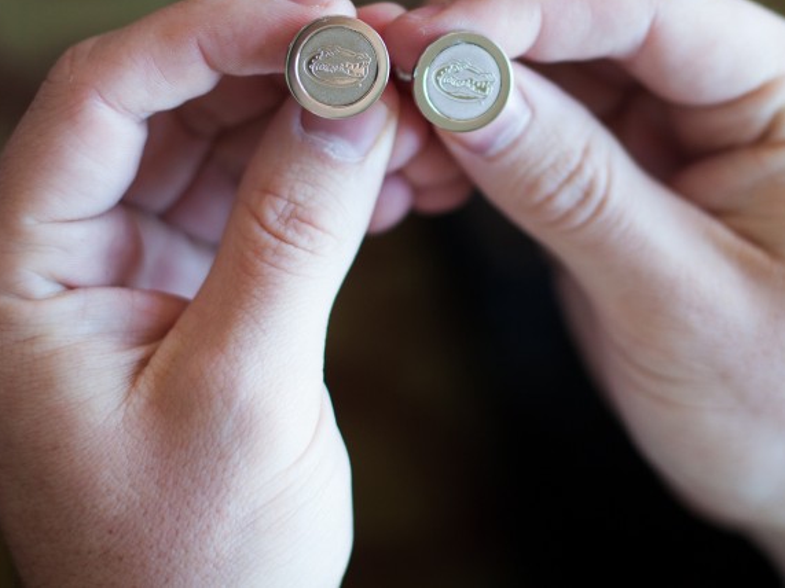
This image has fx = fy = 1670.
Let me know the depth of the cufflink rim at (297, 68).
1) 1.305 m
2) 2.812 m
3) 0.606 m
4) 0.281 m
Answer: 4) 0.281 m
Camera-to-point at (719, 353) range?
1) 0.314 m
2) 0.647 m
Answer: 1) 0.314 m
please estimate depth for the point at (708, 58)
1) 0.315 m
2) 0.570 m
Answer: 1) 0.315 m
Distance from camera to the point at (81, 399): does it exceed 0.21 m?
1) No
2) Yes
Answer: 2) Yes
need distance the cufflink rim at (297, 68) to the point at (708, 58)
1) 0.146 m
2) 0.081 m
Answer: 2) 0.081 m
